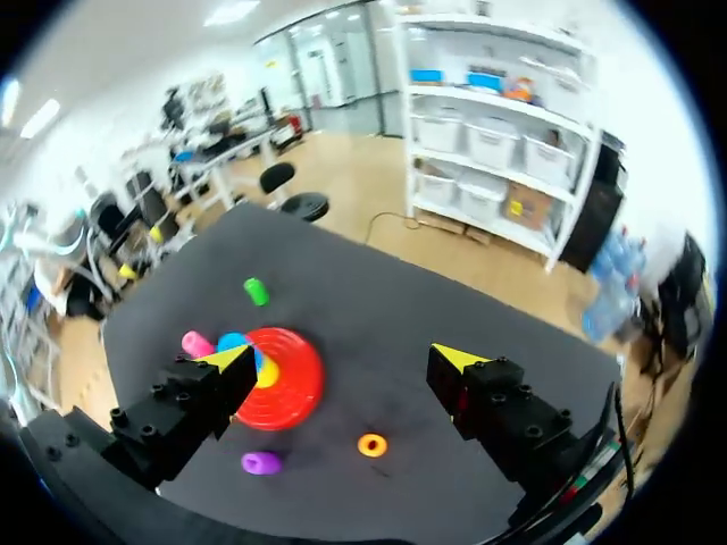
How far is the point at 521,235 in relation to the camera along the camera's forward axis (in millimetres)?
1281

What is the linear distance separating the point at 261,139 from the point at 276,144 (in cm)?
189.9

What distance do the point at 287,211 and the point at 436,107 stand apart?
120.8 centimetres

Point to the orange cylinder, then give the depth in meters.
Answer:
[370, 444], 0.224 meters

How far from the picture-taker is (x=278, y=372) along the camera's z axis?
0.317 m

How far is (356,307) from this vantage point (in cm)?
41.6

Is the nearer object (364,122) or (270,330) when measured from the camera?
(270,330)

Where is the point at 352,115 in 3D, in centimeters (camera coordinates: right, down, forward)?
(4.5, -236.0, 325.4)

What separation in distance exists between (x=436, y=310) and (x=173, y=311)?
0.575 metres

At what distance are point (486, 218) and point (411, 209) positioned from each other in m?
0.550

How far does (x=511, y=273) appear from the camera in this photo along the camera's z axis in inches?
50.55

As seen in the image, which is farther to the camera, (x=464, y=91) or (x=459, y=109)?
(x=459, y=109)

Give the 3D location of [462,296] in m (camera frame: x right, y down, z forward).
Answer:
(0.204, 0.057, 0.398)

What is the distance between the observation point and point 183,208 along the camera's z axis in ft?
8.274

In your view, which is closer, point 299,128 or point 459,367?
point 459,367

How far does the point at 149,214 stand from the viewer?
1.350 metres

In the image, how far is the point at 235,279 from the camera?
50.1 cm

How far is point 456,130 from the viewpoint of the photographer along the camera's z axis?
1071 millimetres
